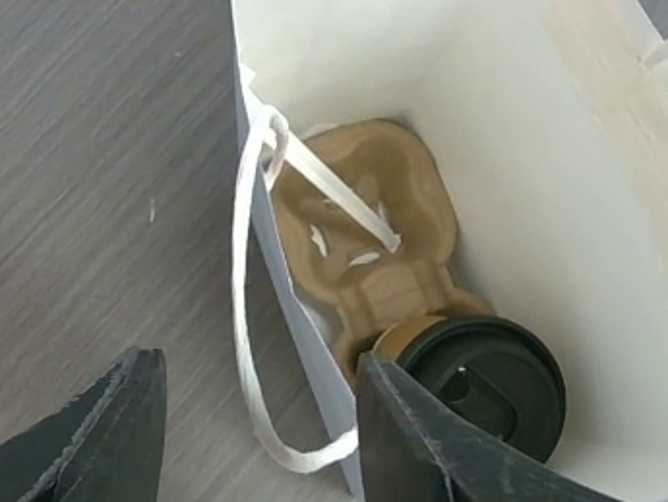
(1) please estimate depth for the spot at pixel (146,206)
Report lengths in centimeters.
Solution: 48.8 cm
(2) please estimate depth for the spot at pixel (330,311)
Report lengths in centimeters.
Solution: 46.2 cm
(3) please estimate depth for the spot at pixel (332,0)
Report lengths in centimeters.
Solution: 26.8 cm
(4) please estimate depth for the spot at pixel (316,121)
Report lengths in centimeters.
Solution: 42.7 cm
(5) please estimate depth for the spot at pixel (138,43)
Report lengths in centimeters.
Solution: 50.8 cm
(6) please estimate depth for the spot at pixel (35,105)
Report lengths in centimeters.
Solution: 49.1 cm
